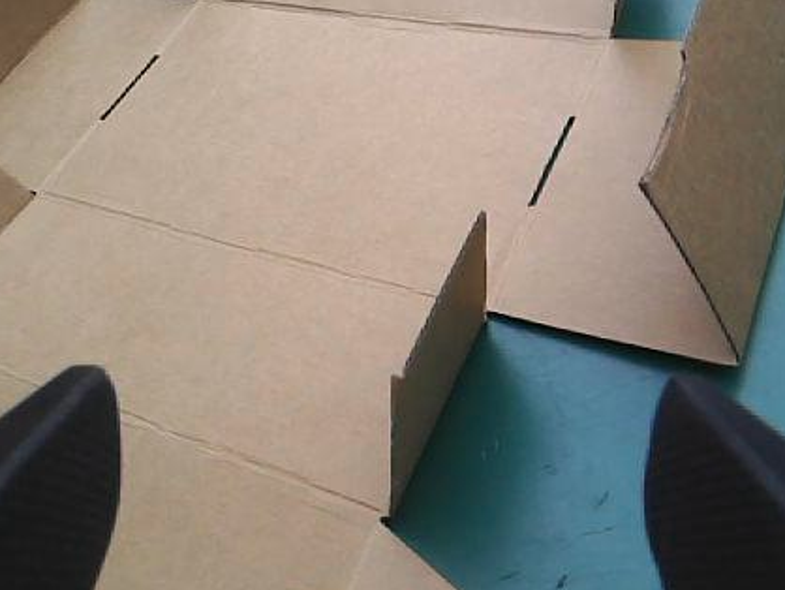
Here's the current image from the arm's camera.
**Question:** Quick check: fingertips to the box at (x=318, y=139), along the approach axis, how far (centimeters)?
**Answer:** 37

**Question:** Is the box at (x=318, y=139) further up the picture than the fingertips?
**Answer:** yes

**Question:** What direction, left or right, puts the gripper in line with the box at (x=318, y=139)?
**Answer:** left

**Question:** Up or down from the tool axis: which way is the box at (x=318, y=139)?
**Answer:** down

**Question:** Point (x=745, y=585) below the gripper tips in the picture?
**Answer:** yes

